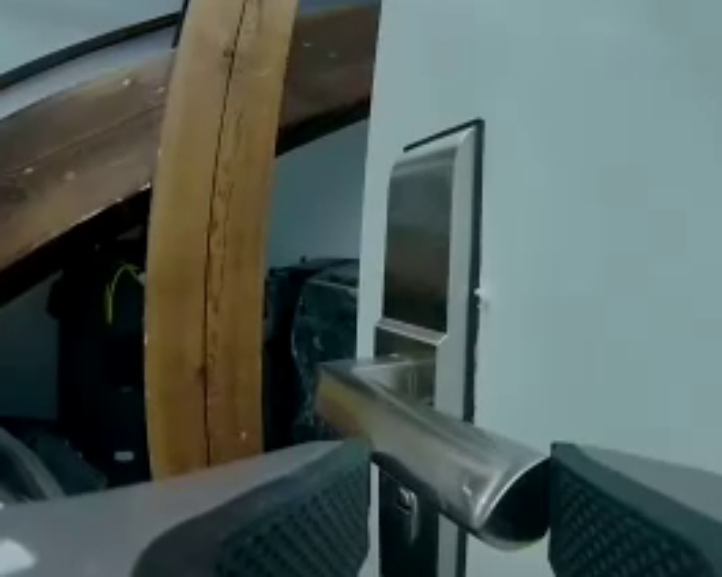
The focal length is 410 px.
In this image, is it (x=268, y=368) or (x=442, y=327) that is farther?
(x=268, y=368)

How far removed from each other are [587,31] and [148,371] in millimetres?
573

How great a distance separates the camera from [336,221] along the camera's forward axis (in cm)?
173.9

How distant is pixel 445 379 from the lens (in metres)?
0.185

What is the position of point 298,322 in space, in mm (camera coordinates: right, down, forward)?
(-180, 97, 1210)

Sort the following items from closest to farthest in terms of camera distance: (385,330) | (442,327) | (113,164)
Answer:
(442,327) → (385,330) → (113,164)

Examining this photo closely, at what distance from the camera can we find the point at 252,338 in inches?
22.94

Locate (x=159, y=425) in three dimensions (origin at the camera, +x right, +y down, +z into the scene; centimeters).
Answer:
(-26.6, 17.8, 53.2)

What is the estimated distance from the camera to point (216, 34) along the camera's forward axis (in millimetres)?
518

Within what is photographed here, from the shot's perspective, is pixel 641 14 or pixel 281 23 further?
pixel 281 23

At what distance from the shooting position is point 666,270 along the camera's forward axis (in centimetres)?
10.0

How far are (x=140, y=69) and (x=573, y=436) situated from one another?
30.29 inches

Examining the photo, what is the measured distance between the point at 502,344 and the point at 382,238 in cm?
12.4

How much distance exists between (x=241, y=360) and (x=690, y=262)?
0.559 meters

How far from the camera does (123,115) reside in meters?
0.611

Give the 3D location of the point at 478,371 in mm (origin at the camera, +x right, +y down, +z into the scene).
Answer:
(52, 39, 181)

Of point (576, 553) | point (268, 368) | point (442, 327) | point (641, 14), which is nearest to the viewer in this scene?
point (576, 553)

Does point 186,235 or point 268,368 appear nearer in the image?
point 186,235

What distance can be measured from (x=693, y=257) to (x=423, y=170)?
0.476 feet

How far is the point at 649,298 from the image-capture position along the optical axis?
0.344ft

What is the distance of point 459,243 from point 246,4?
0.563 m

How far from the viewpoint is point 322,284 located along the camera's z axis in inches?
46.30

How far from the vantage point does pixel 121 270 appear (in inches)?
39.98
